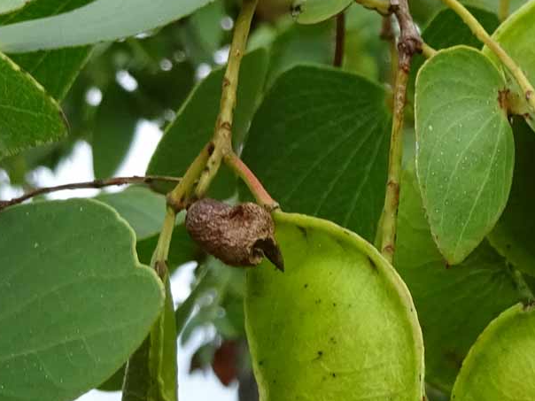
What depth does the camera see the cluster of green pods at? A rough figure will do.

I'd say 23 cm.

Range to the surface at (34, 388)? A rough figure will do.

22 cm.

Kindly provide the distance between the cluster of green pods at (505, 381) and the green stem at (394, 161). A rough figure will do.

Around 3 cm, point to point.

